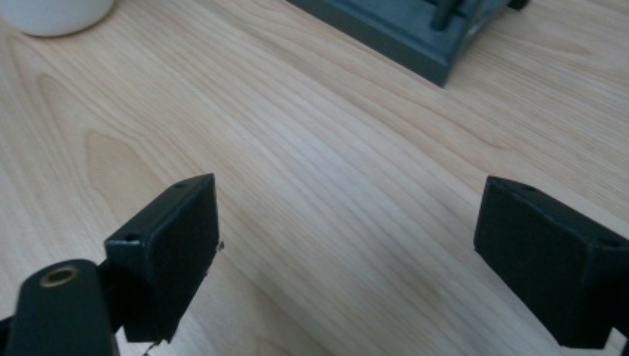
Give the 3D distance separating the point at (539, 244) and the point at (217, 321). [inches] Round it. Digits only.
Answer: 4
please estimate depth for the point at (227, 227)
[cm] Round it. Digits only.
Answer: 13
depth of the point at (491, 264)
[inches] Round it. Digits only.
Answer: 3
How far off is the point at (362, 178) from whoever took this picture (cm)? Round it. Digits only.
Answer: 14
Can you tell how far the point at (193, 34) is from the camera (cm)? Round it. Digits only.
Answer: 19
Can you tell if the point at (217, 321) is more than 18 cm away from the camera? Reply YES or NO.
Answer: NO
